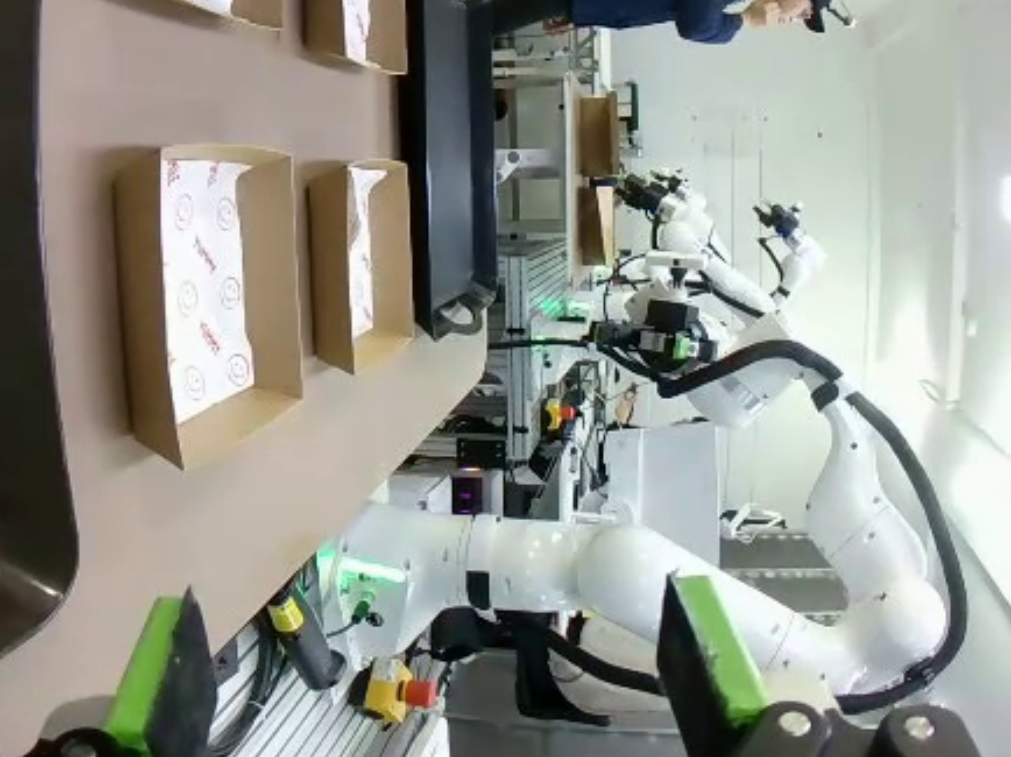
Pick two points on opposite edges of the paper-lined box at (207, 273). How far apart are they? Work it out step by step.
True size ≈ 15.7 cm
Opposite edges: (202, 144), (216, 454)
Size in the image = √((216 − 202)² + (454 − 144)²) = 310 px
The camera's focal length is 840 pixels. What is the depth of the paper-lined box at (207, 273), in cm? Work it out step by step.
Depth = focal length × true size ÷ size in the image = 840 × 15.7 ÷ 310 = 42.5 cm
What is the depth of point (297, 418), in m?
0.564
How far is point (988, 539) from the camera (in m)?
2.945
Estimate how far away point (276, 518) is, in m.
0.528
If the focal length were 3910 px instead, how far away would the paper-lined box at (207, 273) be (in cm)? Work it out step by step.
Depth = focal length × true size ÷ size in the image = 3910 × 15.7 ÷ 310 = 198.0 cm
